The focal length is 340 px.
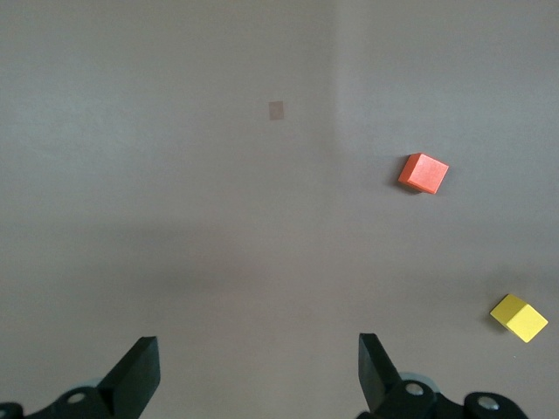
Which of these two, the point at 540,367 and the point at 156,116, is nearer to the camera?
the point at 156,116

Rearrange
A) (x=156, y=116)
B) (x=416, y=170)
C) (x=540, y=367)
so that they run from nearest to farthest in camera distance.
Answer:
1. (x=416, y=170)
2. (x=156, y=116)
3. (x=540, y=367)

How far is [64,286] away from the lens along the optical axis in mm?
599

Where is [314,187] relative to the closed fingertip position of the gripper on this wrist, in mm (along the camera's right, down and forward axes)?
(65, -107, 409)

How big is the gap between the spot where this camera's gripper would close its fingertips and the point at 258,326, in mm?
461

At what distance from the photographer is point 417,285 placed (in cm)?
59.1

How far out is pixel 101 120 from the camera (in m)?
0.564

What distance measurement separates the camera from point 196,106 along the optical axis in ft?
1.836

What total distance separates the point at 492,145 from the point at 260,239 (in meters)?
0.420

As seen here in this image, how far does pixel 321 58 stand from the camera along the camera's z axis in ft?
1.798

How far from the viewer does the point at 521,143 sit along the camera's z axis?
0.561 m

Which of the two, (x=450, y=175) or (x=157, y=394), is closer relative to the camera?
(x=450, y=175)

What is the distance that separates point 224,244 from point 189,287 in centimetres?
10.0

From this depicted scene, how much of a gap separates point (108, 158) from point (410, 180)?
0.497 m

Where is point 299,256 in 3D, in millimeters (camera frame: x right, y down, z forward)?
(29, 74, 587)

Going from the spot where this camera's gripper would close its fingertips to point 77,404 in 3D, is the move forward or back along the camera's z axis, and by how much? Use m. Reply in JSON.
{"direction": "back", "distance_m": 0.065}

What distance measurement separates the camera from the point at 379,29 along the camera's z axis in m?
0.542

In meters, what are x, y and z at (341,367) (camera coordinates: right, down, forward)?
(0.106, 0.278, 0.610)

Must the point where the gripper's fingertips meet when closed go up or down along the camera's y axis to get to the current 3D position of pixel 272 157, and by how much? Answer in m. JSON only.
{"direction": "up", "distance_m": 0.156}

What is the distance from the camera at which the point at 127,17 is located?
0.544 meters

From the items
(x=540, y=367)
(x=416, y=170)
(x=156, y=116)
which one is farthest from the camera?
(x=540, y=367)

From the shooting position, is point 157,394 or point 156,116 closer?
point 156,116

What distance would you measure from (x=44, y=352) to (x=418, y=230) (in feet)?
2.324

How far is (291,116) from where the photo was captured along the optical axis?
560 millimetres

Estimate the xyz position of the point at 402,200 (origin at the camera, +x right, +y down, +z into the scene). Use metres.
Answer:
(0.203, -0.022, 0.574)

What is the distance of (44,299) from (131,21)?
19.87 inches

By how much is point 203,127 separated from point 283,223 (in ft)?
0.682
